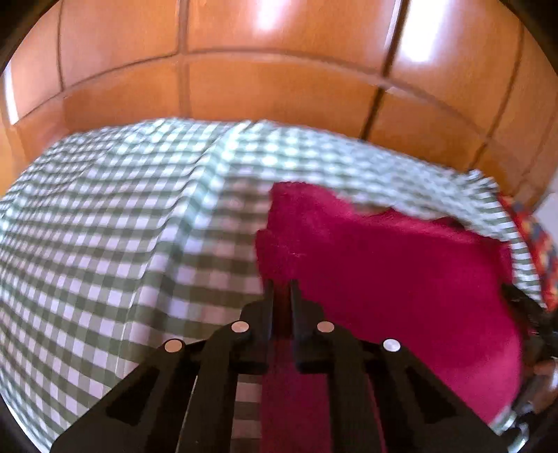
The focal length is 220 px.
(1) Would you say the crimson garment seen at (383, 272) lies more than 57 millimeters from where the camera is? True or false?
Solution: true
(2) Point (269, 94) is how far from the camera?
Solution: Roughly 363 millimeters.
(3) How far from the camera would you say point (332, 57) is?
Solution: 295 millimeters from the camera.
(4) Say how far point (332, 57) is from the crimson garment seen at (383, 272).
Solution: Straight line: 394 millimeters.
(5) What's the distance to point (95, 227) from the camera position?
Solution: It's about 188 millimeters away.
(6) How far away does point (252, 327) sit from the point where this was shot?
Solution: Looks like 74 millimeters.
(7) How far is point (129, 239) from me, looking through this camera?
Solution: Close to 187 millimeters.
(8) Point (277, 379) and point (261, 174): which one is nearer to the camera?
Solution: Point (277, 379) is closer to the camera.
